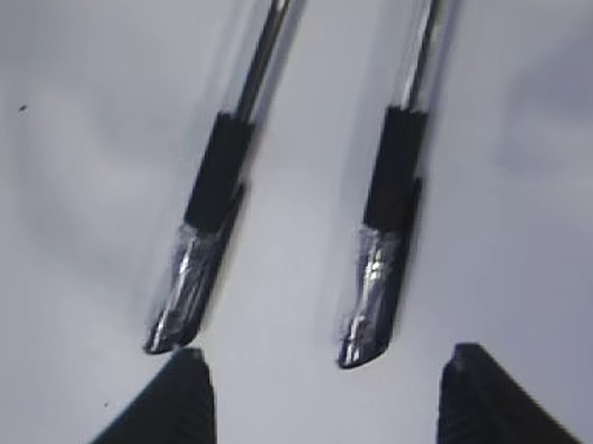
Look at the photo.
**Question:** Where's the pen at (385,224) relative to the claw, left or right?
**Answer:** right

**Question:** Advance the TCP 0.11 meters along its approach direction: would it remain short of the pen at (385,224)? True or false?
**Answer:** false

